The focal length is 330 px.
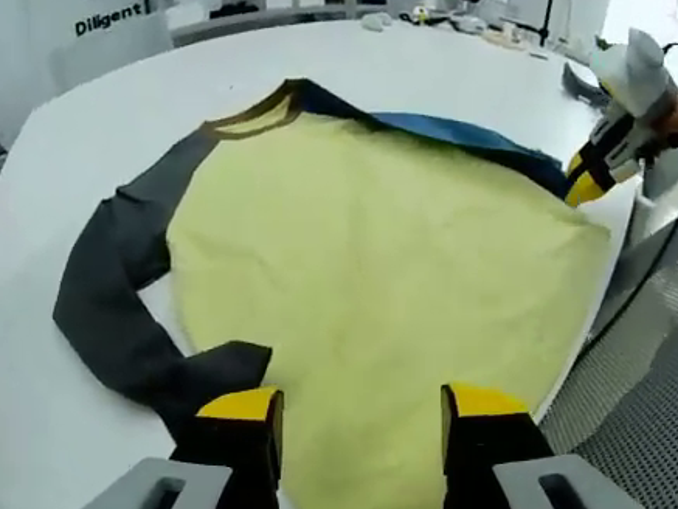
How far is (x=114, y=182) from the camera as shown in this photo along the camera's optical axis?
0.23 metres

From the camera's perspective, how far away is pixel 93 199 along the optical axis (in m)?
0.23

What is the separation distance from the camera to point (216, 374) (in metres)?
0.16

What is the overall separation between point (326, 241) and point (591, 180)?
0.27 meters

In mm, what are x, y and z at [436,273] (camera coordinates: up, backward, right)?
(-13, -207, 63)

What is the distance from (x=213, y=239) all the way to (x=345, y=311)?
10.3 centimetres

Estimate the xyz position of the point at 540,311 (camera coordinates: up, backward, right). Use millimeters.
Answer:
(-39, -188, 134)

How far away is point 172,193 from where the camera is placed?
0.781ft

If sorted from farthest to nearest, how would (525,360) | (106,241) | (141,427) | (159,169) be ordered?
(159,169), (106,241), (525,360), (141,427)

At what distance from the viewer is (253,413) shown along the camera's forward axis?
0.293 feet

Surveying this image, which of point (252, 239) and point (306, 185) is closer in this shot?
point (252, 239)

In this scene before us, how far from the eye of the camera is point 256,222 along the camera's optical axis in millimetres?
228

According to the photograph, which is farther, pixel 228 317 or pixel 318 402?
pixel 228 317

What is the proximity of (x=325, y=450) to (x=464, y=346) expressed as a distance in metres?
0.10

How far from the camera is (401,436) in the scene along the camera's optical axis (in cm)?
14.7

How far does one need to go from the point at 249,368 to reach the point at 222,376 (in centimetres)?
1.5

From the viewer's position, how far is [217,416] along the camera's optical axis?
8.5 cm

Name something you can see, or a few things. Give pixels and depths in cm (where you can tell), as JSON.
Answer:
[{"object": "dark grey sleeve", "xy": [121, 275], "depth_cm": 19.1}, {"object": "round white bench", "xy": [44, 166]}, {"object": "shirt", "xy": [377, 297], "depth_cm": 19.6}, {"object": "collar", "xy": [264, 107]}]
